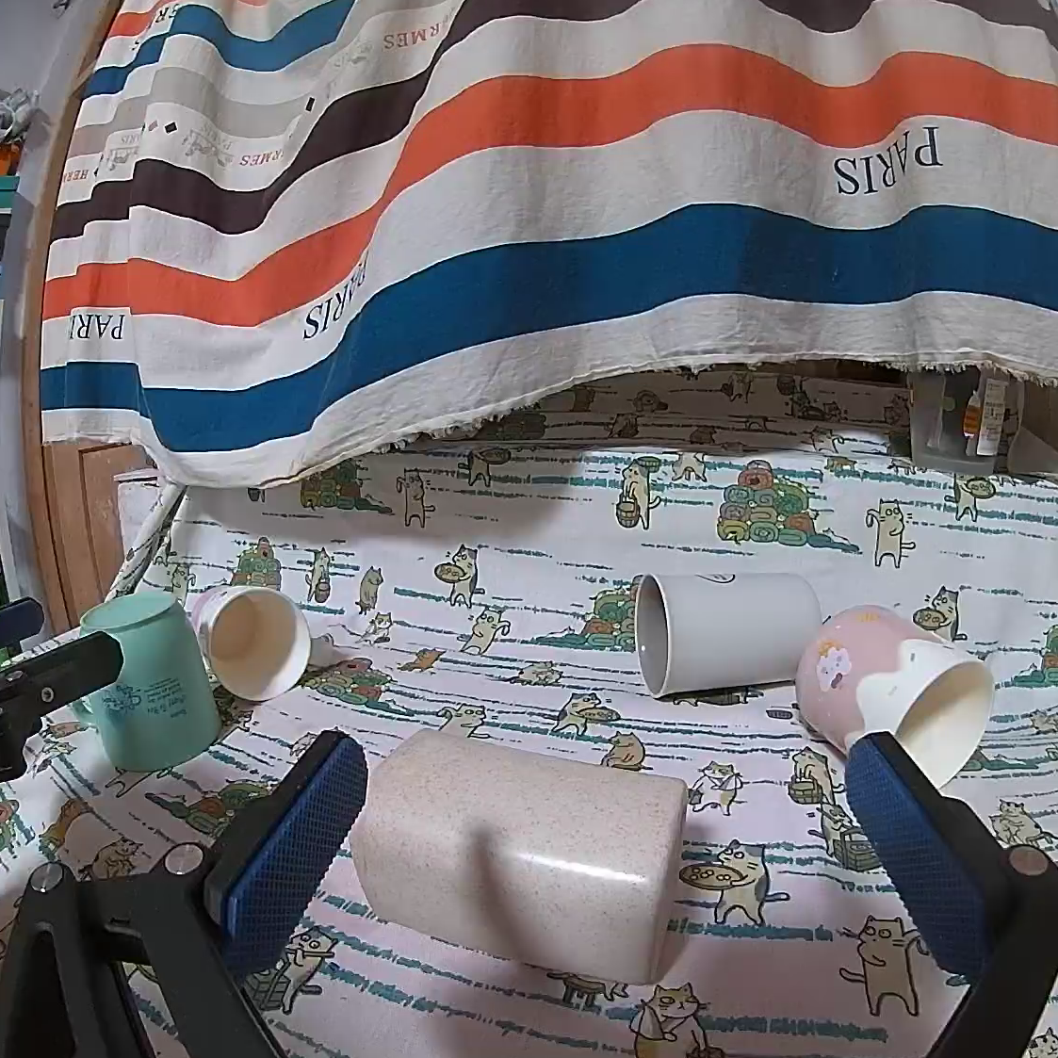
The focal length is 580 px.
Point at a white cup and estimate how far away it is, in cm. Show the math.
Location: (704, 631)
Opposite edges: (726, 573), (728, 686)
Size in the image = √((728 - 726)² + (686 - 573)²) = 113 px
Actual size ≈ 7.2 cm
Depth = focal length × actual size / size in the image = 580 × 7.2 / 113 = 37.0 cm
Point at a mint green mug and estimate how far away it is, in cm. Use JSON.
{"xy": [160, 716], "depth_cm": 25.2}
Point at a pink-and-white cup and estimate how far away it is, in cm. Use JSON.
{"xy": [871, 674], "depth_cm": 26.1}
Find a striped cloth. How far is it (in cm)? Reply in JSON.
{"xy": [343, 223], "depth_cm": 41.7}
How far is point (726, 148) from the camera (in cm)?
30.6
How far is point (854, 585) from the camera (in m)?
0.411
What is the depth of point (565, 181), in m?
0.349
